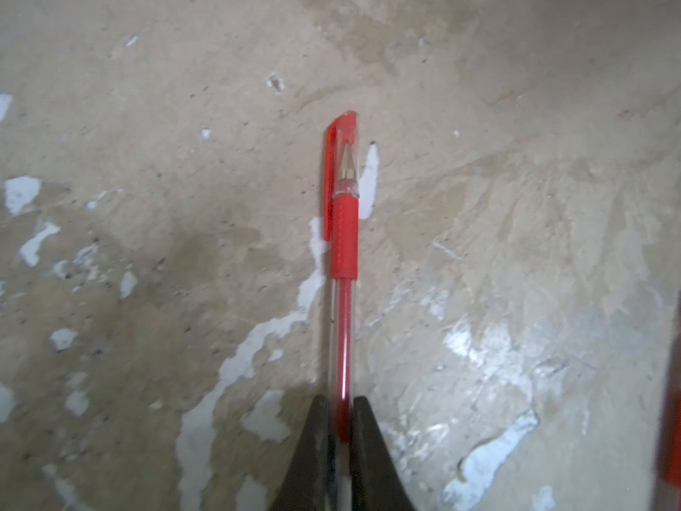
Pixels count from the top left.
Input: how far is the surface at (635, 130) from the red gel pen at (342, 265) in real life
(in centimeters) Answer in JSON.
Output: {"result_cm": 14.9}
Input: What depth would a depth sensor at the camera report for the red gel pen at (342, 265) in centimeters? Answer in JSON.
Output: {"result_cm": 10.2}
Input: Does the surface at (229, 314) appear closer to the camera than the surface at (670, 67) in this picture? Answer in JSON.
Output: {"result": true}
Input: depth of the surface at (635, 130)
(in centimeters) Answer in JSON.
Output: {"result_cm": 13.1}
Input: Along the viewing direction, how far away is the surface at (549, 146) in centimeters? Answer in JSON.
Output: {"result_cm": 12.7}
